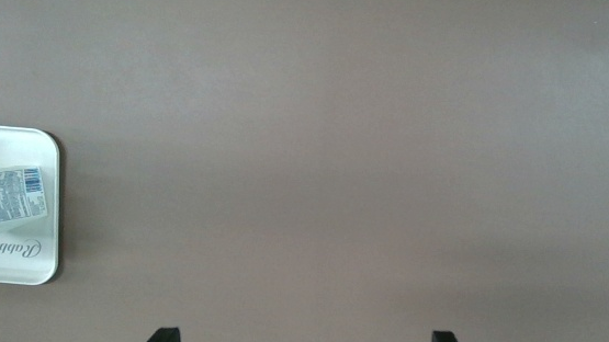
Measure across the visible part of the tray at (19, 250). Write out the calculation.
Real span ≈ 22.0 cm
Edges: (23, 128), (23, 284)
Span in pixels = 284 - 128 = 156 px
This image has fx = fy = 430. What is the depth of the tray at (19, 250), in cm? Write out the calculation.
Depth = focal length * real span / span in pixels = 430 * 22.0 / 156 = 60.6 cm
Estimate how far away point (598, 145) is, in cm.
57.6
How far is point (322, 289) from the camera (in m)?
0.600
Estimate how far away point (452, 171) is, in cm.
58.2
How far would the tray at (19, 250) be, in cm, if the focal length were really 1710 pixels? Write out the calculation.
Depth = focal length * real span / span in pixels = 1710 * 22.0 / 156 = 241.2 cm
